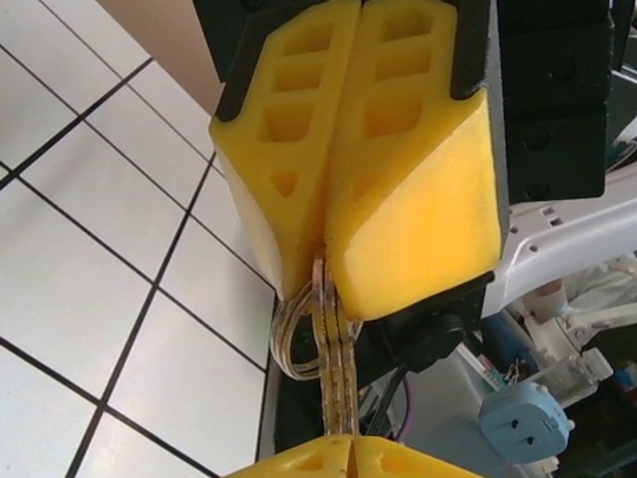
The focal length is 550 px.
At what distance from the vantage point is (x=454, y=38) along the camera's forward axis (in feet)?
0.316

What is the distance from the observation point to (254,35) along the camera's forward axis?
11.7cm

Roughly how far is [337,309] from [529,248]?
1.026 feet

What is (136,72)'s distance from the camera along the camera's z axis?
1.692 feet

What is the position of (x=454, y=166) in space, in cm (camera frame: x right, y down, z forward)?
(2.1, -1.1, 8.6)

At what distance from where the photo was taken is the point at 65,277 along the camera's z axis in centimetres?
29.5

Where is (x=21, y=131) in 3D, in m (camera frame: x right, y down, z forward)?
(-0.178, -0.064, 0.339)

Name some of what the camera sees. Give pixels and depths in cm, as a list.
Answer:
- key [342, 378]: 9.4 cm

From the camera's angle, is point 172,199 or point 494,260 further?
point 172,199

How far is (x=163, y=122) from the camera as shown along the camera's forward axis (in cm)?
49.8

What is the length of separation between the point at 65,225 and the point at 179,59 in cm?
36.0

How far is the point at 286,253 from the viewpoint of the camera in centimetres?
8.3

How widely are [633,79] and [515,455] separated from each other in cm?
54.5

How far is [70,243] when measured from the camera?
31.3 centimetres

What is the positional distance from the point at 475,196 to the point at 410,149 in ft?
0.050

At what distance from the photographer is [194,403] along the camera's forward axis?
12.27 inches

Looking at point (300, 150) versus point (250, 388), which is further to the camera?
point (250, 388)

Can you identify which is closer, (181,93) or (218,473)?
(218,473)
